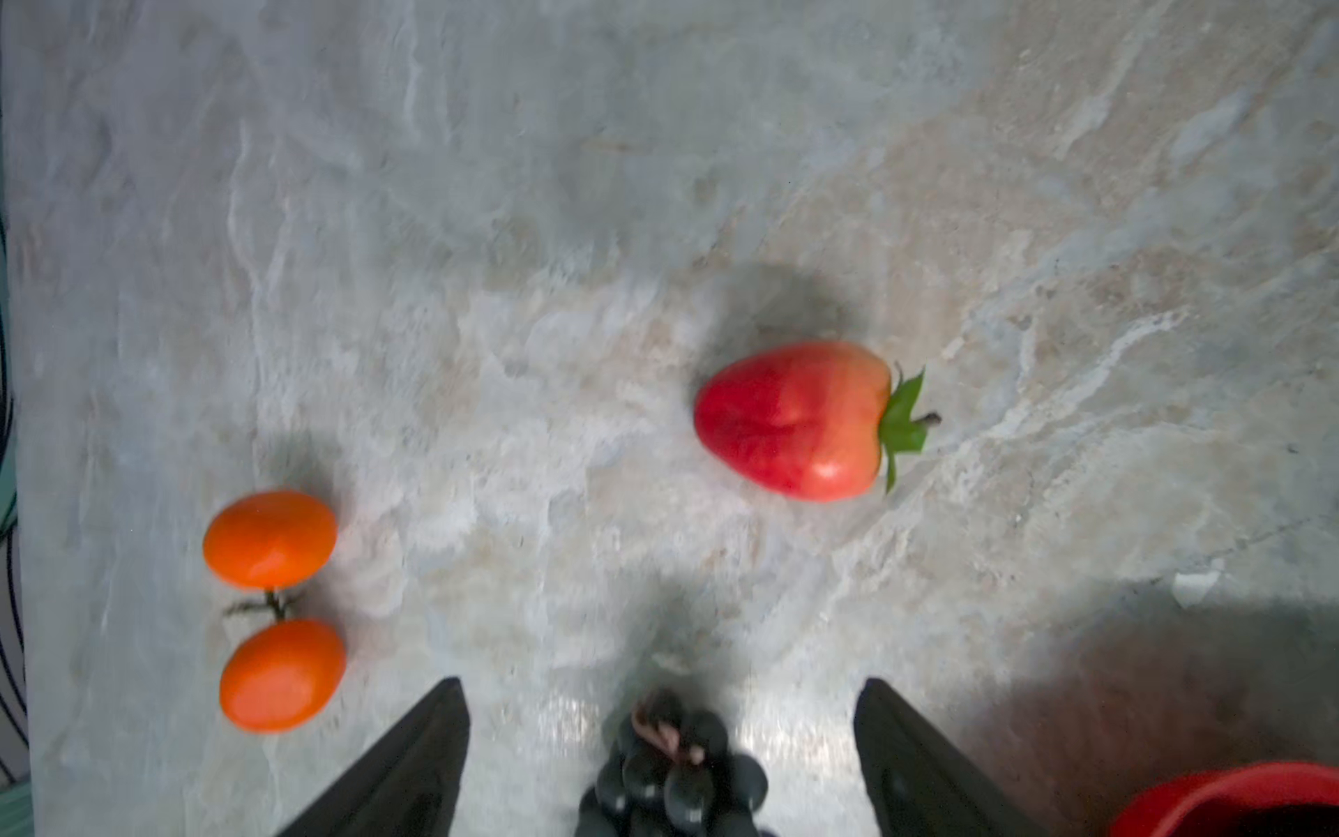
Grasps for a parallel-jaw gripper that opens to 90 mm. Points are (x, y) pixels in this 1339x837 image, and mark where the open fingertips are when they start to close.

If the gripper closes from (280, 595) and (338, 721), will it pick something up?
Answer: Yes

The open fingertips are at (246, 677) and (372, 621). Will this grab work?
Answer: Yes

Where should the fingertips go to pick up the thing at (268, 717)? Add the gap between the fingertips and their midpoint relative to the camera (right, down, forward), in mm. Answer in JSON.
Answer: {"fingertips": [[274, 595], [348, 718]], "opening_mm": 65, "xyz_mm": [-165, 101, 221]}

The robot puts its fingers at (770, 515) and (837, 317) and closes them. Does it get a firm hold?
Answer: Yes

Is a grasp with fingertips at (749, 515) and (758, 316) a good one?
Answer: Yes

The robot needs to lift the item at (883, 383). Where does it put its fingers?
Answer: [[773, 514], [831, 317]]

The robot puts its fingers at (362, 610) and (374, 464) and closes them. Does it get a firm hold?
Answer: No

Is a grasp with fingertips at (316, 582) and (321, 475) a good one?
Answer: Yes

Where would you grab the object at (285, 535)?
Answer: [[283, 462], [324, 594]]

